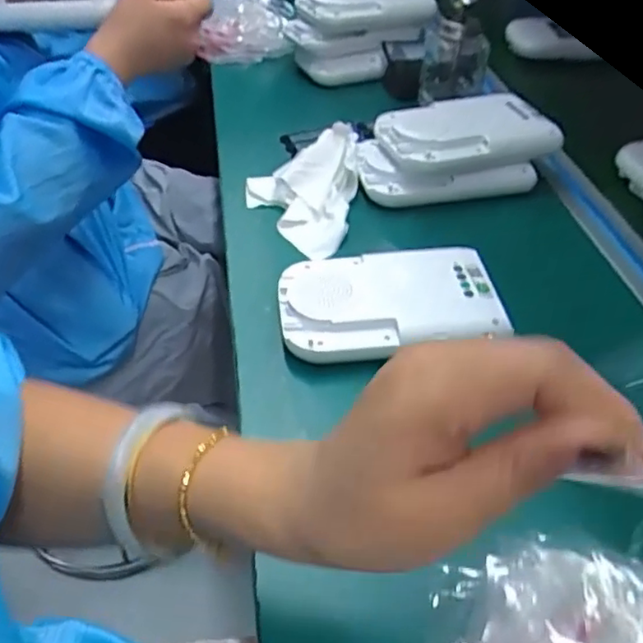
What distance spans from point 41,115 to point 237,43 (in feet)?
1.287

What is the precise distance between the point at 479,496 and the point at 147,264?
25.39 inches

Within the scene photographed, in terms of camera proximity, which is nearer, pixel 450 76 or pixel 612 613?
pixel 612 613

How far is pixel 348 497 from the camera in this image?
8.12 inches

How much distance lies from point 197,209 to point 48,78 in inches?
10.69

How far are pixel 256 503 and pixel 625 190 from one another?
1.592 feet

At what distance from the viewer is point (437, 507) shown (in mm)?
197

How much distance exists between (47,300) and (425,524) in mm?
578

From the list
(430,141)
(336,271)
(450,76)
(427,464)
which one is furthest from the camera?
(450,76)

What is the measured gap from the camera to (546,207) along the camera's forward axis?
56.0 cm

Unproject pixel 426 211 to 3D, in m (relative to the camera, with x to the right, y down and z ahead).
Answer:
(0.093, -0.097, 0.557)

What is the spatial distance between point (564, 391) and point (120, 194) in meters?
0.715

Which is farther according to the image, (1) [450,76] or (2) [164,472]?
(1) [450,76]

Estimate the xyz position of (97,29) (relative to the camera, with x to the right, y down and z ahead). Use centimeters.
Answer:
(-23.9, -31.2, 67.2)

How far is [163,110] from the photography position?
101.3 cm

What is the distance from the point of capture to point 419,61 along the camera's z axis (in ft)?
2.257

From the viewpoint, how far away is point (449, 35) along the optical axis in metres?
0.626

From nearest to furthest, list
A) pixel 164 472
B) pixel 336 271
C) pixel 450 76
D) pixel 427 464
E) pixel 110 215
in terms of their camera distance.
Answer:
1. pixel 427 464
2. pixel 164 472
3. pixel 336 271
4. pixel 450 76
5. pixel 110 215

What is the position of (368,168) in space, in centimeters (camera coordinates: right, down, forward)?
(4.2, -13.6, 56.0)

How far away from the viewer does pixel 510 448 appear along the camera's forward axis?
0.187 metres

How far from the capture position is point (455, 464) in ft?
0.637

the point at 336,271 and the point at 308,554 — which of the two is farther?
the point at 336,271

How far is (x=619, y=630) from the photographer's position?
0.266 meters
